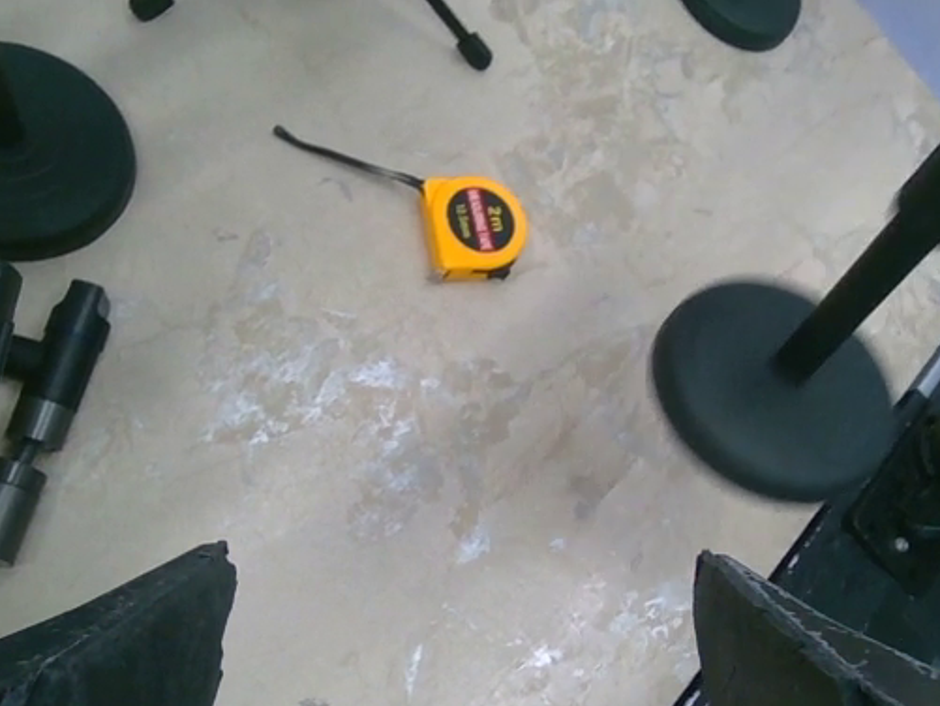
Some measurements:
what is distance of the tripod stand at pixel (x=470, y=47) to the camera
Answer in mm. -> 486 mm.
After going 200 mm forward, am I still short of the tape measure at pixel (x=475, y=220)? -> Yes.
